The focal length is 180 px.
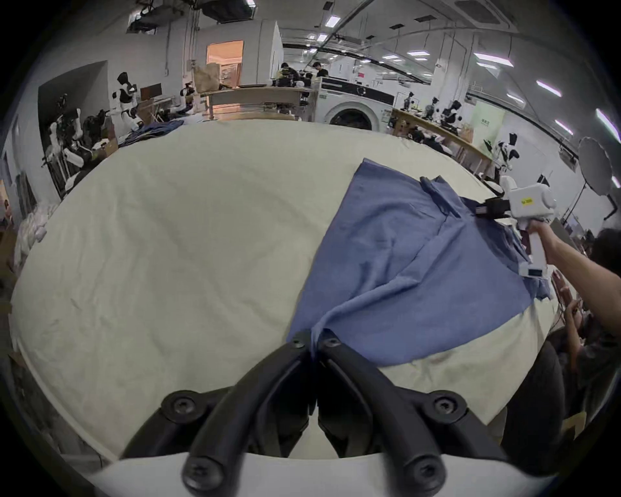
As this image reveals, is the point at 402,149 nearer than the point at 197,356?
No

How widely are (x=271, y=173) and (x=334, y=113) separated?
46.11 inches

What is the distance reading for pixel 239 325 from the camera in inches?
5.78

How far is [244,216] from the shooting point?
0.778 feet

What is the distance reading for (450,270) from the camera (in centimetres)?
20.4

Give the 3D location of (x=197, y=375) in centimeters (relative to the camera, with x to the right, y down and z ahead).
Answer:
(-9.4, 10.5, 11.0)

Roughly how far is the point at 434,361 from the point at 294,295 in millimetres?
164

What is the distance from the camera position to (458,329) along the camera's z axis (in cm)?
15.1

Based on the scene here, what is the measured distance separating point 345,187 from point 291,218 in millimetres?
146

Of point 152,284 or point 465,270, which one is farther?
point 465,270

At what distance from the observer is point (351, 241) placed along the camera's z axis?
0.224m

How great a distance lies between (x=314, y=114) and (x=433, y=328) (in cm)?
141.6

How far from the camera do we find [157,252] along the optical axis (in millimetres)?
176

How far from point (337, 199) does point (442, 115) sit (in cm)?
481.9

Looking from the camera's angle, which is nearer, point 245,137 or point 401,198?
point 401,198

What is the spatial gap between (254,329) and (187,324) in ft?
0.214

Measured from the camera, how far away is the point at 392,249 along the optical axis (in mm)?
215

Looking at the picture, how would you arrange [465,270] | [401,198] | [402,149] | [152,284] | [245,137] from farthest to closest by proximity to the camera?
1. [402,149]
2. [245,137]
3. [401,198]
4. [465,270]
5. [152,284]

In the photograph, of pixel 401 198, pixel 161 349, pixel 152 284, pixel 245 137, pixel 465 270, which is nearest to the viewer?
pixel 161 349

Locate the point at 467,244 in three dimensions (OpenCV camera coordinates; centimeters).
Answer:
(26.9, -0.8, 24.1)

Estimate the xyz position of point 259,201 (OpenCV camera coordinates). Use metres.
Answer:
(-0.076, -0.071, 0.264)

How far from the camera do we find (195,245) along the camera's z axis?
194 mm

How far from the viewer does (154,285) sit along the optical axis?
0.494ft
